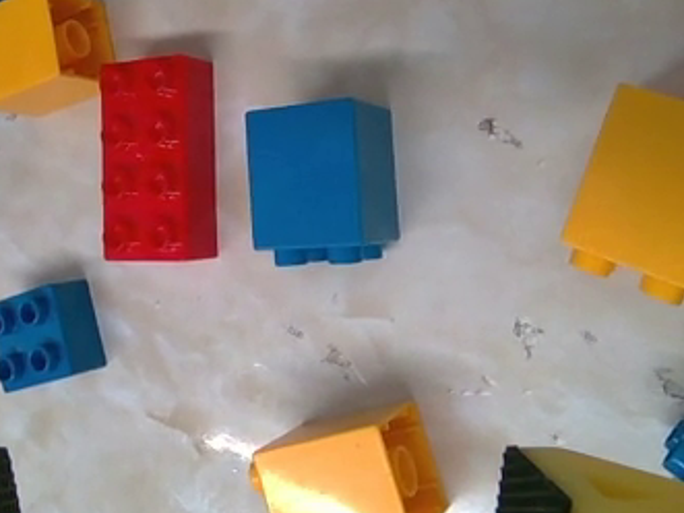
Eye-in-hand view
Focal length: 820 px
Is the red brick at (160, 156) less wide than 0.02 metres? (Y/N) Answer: N.
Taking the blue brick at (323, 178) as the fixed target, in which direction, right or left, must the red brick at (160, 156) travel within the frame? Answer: Right.
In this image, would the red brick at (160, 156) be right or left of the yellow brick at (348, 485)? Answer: Left.
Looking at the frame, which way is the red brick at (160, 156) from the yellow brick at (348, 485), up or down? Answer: Up.
